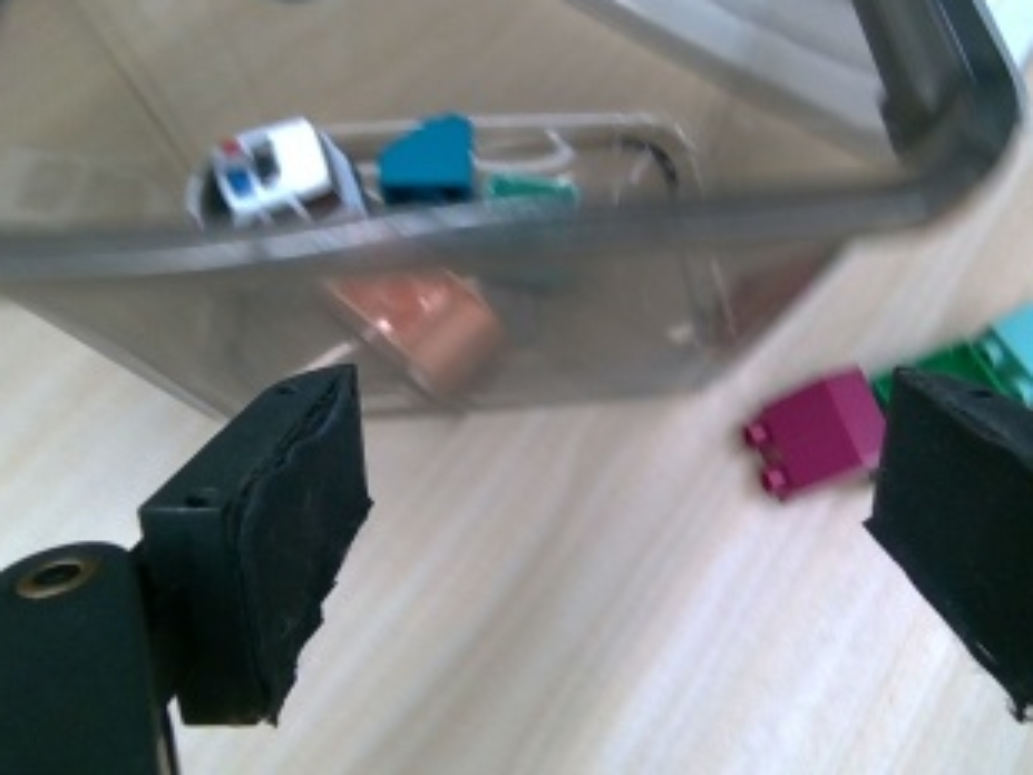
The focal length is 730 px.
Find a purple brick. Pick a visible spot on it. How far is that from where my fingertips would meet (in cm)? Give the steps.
Where the fingertips would meet: pixel (619, 422), depth ≈ 11.4 cm
Purple brick: pixel (817, 432), depth ≈ 22.7 cm
Forward = object depth - fingertip depth = 22.7 - 11.4 = 11.3 cm
Right of the fingertips ≈ 7.2 cm
Down from the fingertips ≈ 1.1 cm
Straight-line distance = √(forward² + right² + down²) = √(11.3² + 7.2² + 1.1²) = 13.4 cm
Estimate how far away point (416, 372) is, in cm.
21.7
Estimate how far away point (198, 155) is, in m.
0.281
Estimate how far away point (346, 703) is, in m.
0.214
